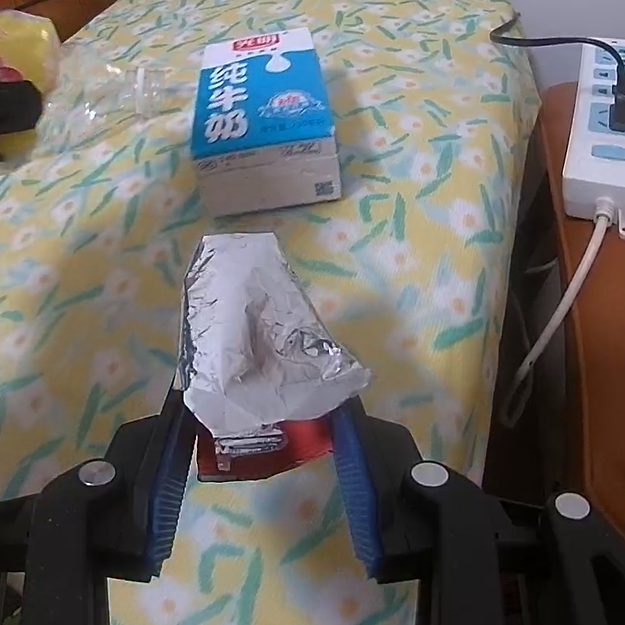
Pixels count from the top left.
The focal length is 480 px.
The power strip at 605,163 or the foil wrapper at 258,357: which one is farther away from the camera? the power strip
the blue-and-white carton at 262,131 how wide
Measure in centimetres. 6.2 centimeters
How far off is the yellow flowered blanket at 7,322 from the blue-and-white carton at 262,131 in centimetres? 15.3 centimeters
